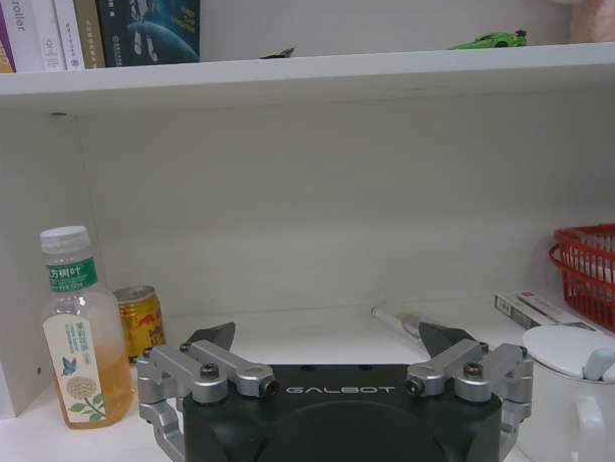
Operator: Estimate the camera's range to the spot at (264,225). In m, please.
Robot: 0.623
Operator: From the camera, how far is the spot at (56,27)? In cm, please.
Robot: 38.4
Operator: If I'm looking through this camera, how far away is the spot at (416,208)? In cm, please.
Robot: 62.3
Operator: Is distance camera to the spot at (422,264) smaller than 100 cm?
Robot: yes
